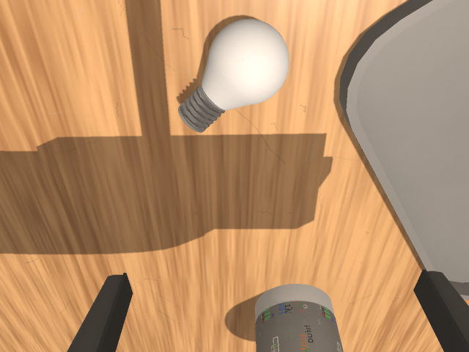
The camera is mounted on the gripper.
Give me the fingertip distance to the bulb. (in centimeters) 7.9 centimetres
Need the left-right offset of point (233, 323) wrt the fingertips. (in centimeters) left by 1.5 centimetres
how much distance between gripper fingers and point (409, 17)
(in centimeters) 11.7 centimetres
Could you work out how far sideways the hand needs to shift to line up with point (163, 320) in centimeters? left by 7.6 centimetres
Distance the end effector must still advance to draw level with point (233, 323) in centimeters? 8.8 centimetres
